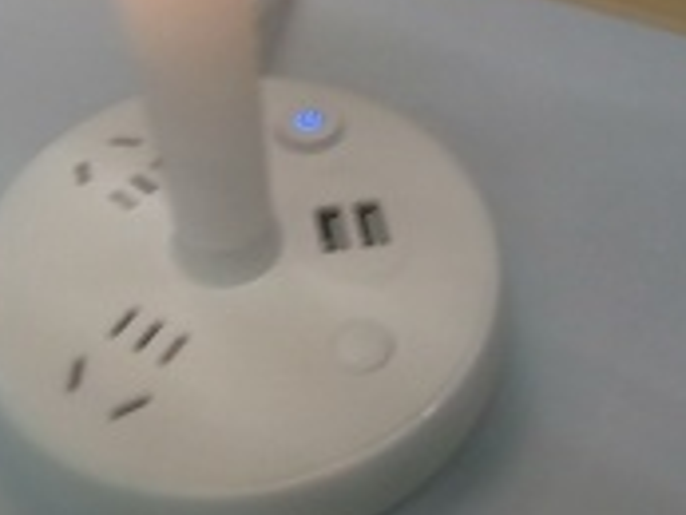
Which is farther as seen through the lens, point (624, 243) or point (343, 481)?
point (624, 243)

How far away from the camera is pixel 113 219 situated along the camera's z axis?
0.188m

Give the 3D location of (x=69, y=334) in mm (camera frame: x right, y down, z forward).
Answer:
(-55, 16, 170)

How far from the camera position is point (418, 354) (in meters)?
0.168

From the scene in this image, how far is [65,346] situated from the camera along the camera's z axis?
168mm

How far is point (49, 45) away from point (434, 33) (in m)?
0.128

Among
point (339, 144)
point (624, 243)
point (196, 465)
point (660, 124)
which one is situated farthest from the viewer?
point (660, 124)

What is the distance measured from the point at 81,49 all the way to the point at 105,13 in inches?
0.82

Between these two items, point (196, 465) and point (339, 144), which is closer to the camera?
point (196, 465)

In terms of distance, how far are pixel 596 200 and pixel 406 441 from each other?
0.103m

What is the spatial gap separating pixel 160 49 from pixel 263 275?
61 millimetres

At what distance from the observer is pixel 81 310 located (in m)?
0.173

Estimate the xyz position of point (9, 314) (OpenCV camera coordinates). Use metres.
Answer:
(-0.069, 0.012, 0.173)

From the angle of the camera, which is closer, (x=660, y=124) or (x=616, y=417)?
(x=616, y=417)

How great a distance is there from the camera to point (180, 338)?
0.169m

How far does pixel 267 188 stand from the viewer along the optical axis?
16.8 centimetres

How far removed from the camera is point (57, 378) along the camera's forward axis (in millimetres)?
164

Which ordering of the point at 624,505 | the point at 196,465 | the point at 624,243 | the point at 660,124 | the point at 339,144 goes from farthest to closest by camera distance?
the point at 660,124 > the point at 624,243 > the point at 339,144 > the point at 624,505 > the point at 196,465

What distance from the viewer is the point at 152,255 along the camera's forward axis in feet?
0.599

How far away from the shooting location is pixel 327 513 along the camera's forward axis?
0.159 meters

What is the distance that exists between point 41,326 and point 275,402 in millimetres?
51

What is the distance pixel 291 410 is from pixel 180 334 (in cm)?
2.7

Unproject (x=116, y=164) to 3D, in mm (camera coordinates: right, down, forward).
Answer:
(-54, -22, 200)
